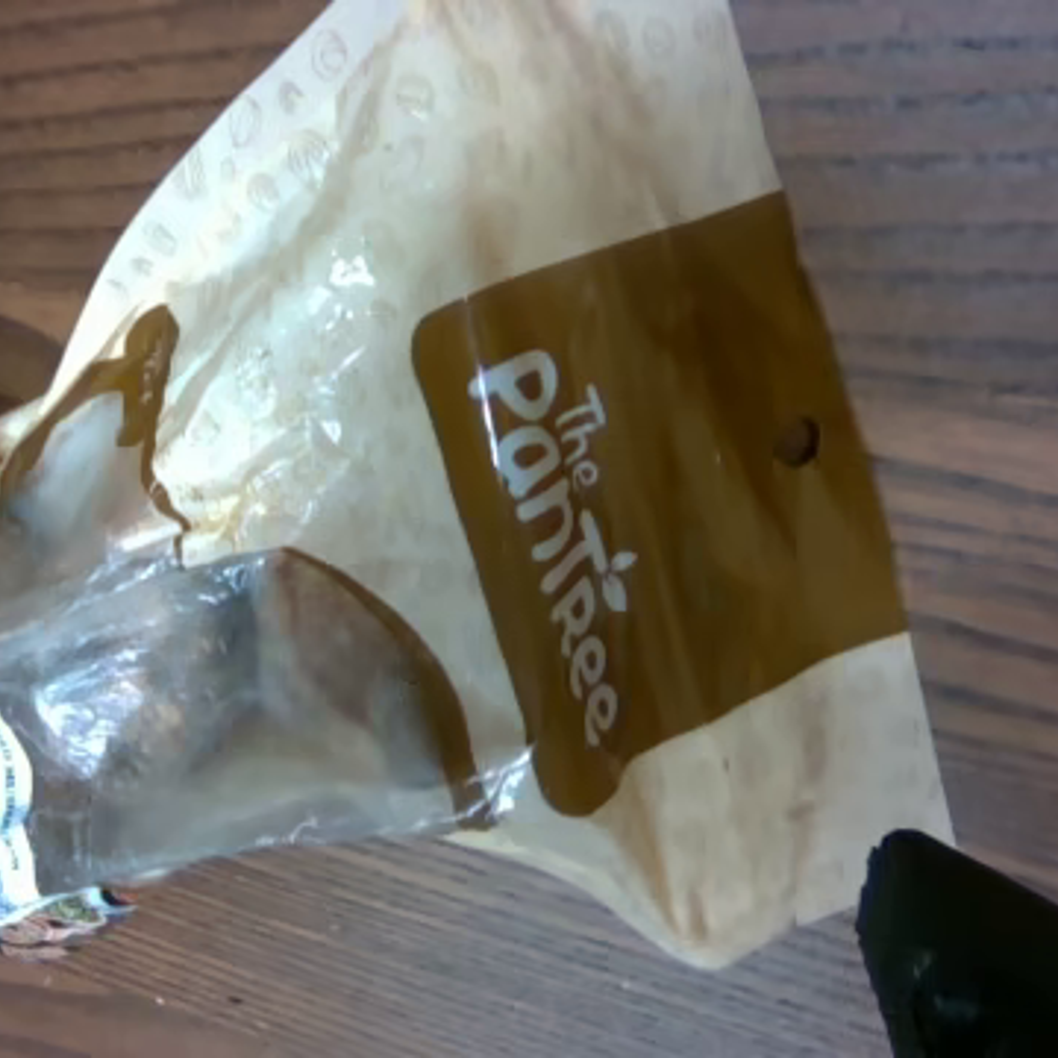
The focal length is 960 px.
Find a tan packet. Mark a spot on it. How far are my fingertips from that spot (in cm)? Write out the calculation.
Where the fingertips would meet: at (409, 875), depth: about 9.5 cm
Tan packet: at (501, 401), depth: about 11.9 cm
Forward = object depth - fingertip depth = 11.9 - 9.5 = 2.4 cm
Right of the fingertips: about 1.1 cm
Down from the fingertips: about -5.0 cm
Total distance = sqrt(forward^2 + right^2 + down^2) = sqrt(2.4^2 + 1.1^2 + (-5.0)^2) = 5.7 cm
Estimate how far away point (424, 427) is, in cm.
12.3
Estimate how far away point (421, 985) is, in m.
0.20
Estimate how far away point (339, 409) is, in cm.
12.8
